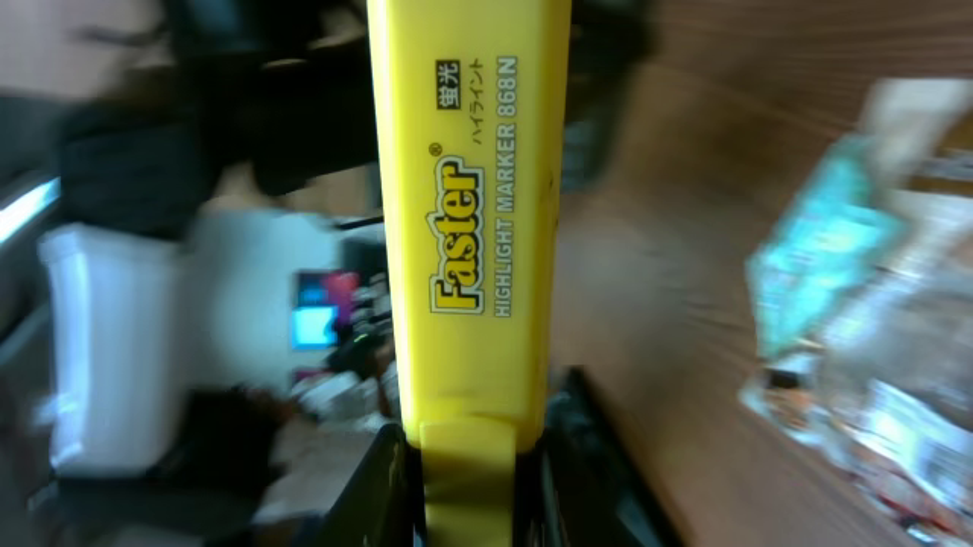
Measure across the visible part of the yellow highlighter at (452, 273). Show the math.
Actual size ≈ 2.4 cm
Edges: (389, 273), (551, 273)
Size in pixels = 551 − 389 = 162 px
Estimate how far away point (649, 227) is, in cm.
51.4
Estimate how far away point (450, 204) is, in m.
0.068
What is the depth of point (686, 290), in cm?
45.5
